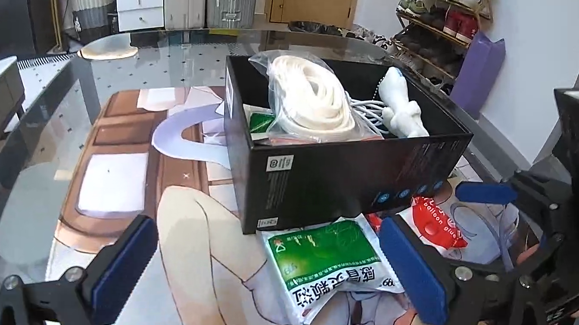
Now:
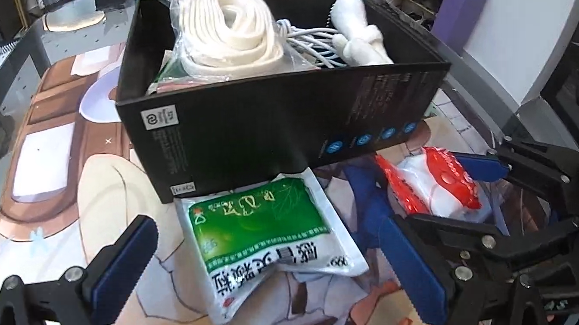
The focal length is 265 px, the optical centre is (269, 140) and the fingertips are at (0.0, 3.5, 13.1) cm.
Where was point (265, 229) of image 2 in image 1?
[334, 257]
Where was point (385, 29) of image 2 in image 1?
[421, 103]
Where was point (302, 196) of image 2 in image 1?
[360, 234]
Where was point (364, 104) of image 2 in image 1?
[410, 166]
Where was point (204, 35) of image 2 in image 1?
[299, 100]
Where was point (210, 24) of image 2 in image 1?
[302, 92]
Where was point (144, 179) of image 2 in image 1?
[224, 212]
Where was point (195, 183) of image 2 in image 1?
[278, 219]
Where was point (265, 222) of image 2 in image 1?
[333, 251]
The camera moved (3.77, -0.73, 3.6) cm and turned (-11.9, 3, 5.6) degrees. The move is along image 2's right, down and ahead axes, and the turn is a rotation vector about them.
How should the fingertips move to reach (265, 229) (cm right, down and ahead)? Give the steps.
In image 1: (334, 257)
Lens distortion: too large to triangulate
Depth by eye ≈ 11.8 cm
Right of the camera ≈ -0.2 cm
Down from the camera ≈ 4.2 cm
Offset = (right, down, depth) - fingertips = (-0.2, 4.2, 11.8) - (0.0, 3.5, 13.1) = (-0.2, 0.7, -1.3) cm
If I closed now, would that point be between the fingertips? yes
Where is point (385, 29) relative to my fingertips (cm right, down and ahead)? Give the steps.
In image 1: (421, 103)
Lens distortion: too large to triangulate
Depth by eye ≈ 17.1 cm
Right of the camera ≈ 8.6 cm
Down from the camera ≈ -8.3 cm
Offset = (right, down, depth) - fingertips = (8.6, -8.3, 17.1) - (0.0, 3.5, 13.1) = (8.6, -11.8, 4.0) cm
If I closed now, would that point be between the fingertips? no
